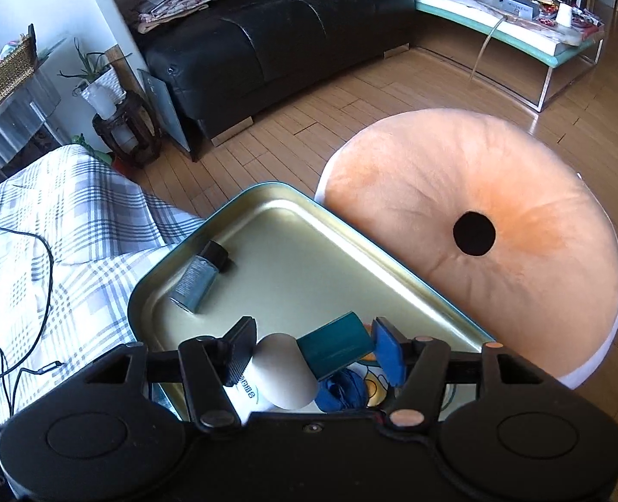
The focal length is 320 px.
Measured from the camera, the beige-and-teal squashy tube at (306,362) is 0.126 metres away.
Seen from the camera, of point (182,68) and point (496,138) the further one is point (182,68).
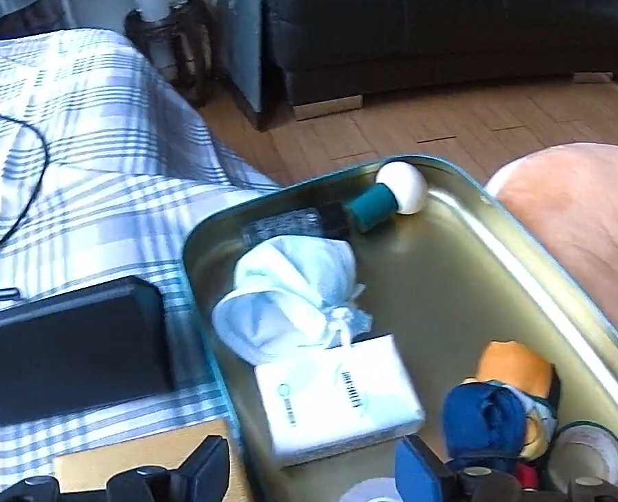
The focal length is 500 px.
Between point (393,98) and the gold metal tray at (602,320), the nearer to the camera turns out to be the gold metal tray at (602,320).
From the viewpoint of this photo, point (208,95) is 1.248 metres away.
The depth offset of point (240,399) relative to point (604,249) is -0.074 metres.
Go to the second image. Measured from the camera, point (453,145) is 1.054 metres away.
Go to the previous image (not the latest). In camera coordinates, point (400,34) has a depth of 1.082 metres.
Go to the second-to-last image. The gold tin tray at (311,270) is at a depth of 0.294 metres.
